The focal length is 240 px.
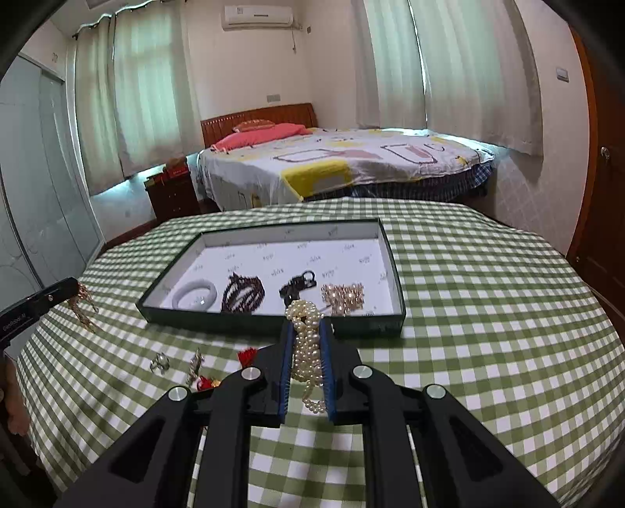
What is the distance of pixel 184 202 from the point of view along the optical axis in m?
2.012

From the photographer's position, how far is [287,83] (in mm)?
2263

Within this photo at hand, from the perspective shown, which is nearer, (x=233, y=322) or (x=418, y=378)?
(x=418, y=378)

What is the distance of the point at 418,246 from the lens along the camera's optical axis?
35.4 cm

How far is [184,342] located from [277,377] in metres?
0.229

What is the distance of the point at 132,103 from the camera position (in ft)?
4.762

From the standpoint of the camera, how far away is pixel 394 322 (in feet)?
0.687

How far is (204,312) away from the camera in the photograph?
238 mm

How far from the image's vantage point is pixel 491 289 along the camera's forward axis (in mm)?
249

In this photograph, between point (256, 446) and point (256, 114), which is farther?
point (256, 114)

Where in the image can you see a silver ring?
(159, 362)

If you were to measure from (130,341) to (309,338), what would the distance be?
0.286 metres

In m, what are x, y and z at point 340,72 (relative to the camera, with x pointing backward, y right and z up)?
(-1.870, 0.381, 2.063)

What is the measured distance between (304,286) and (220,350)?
13.1 cm

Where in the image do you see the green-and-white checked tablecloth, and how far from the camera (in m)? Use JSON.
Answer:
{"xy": [488, 313], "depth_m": 0.219}

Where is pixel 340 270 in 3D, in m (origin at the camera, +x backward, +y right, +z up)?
(-0.326, 0.048, -0.003)

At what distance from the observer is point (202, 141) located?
2050 millimetres

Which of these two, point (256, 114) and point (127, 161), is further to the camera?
point (256, 114)

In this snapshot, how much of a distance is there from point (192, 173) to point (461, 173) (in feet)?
7.782
